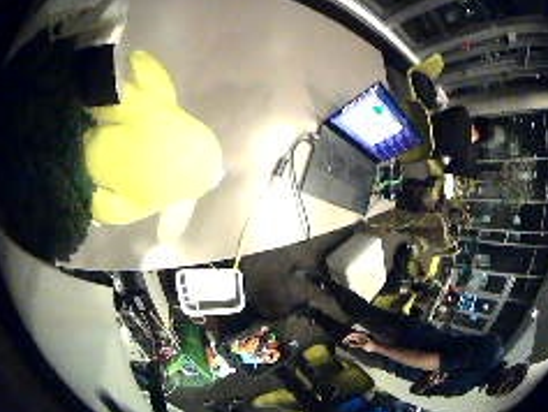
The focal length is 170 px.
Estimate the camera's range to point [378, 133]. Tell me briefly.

Looks like 50.7 centimetres.

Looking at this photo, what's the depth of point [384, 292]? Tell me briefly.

Somewhere near 212.6 centimetres.

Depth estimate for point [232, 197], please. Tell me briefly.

46.0 centimetres or so.

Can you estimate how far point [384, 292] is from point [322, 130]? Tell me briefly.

Somewhere around 264.9 centimetres.

